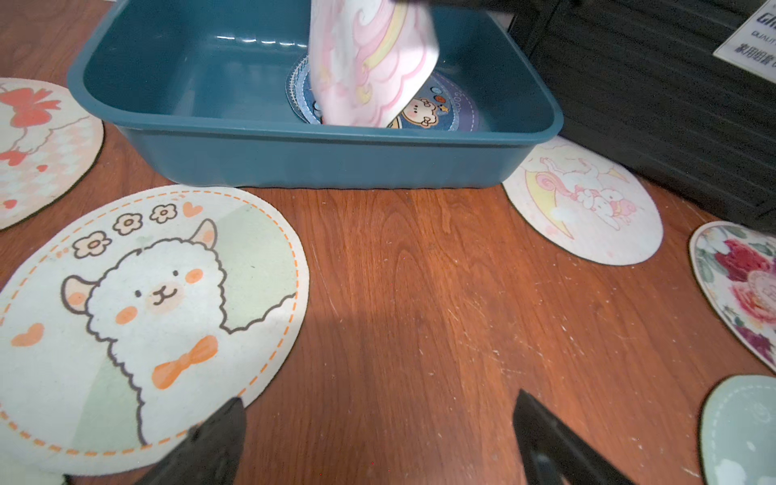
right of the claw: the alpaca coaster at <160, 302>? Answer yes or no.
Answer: No
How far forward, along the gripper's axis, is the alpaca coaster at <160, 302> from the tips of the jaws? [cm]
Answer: 7.8
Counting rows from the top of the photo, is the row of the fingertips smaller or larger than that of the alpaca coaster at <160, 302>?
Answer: Larger
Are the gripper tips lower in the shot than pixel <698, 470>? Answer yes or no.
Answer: No
